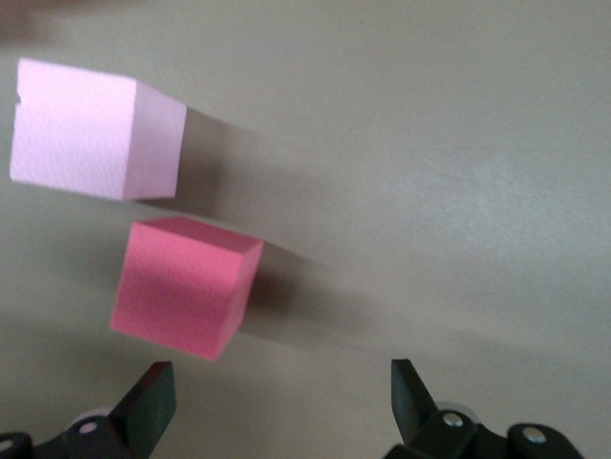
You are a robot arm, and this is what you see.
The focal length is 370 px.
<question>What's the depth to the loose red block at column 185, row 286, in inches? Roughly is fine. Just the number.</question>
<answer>7</answer>
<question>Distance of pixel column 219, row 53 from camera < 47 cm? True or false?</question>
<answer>true</answer>
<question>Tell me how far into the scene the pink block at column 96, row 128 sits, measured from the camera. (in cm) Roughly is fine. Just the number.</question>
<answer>17</answer>
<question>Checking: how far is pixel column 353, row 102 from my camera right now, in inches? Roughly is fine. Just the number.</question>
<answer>9</answer>
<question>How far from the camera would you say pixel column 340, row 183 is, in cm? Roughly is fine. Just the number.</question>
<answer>24</answer>
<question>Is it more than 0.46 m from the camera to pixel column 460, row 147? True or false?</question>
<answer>false</answer>
